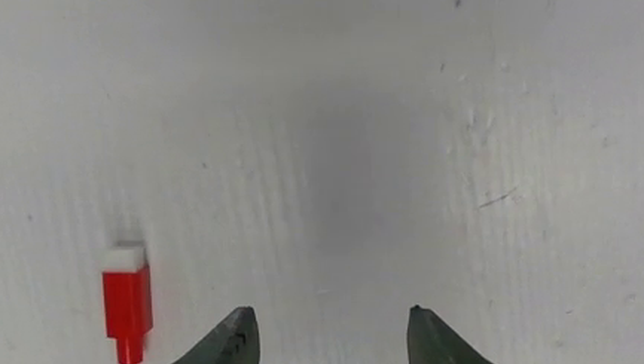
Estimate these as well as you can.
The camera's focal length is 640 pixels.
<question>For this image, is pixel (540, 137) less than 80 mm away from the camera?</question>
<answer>no</answer>
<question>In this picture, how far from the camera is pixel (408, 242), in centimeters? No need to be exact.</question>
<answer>~21 cm</answer>
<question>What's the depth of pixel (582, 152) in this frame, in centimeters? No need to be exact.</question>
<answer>~20 cm</answer>
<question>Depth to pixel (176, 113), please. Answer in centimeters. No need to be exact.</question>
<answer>~22 cm</answer>
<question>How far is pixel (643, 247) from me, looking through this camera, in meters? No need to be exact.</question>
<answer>~0.21 m</answer>
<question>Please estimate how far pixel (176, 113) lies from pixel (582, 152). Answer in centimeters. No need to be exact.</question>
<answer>~13 cm</answer>
